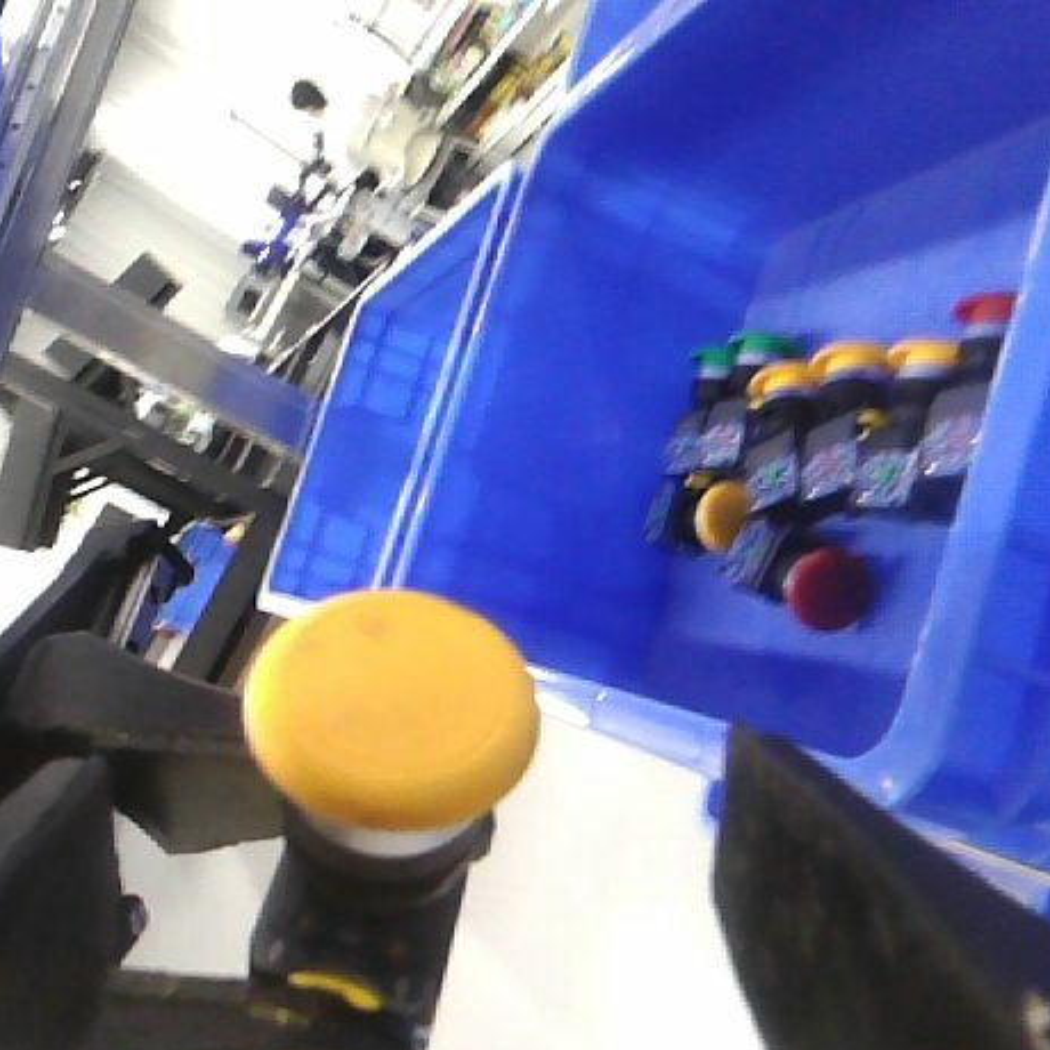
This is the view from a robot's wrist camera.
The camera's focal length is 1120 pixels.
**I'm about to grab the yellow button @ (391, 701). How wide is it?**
approximately 37 mm

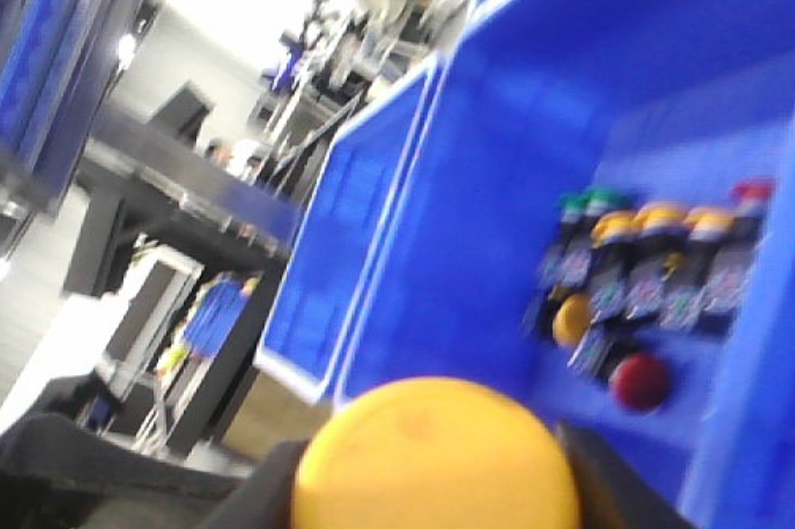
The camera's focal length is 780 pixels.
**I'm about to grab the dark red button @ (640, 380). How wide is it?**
approximately 38 mm

